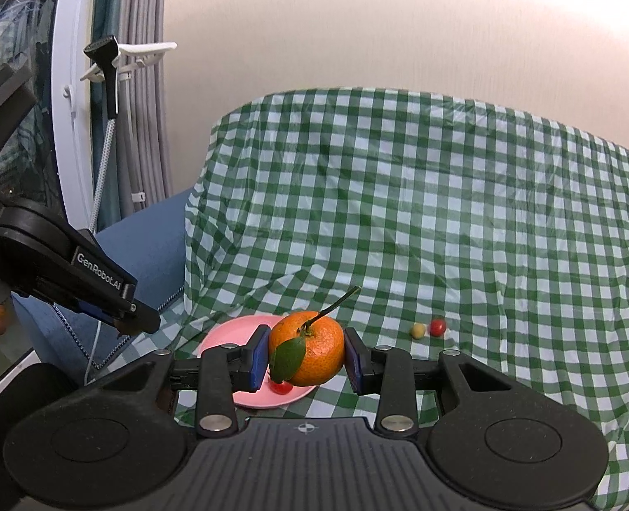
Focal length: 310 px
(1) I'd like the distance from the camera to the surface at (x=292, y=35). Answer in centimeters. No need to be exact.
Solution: 79 centimetres.
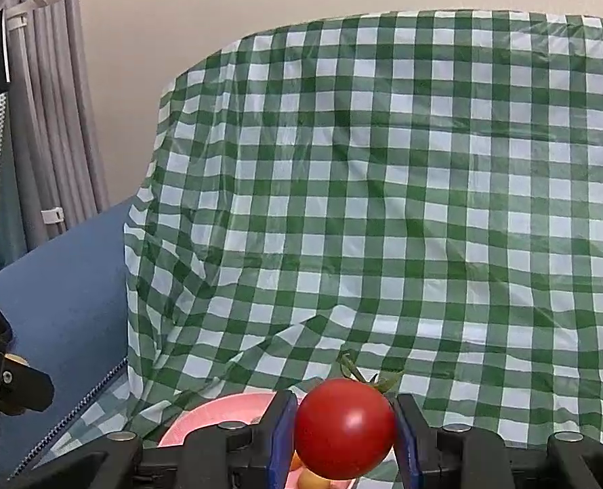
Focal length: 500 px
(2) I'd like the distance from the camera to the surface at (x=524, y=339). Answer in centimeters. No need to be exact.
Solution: 60 centimetres.
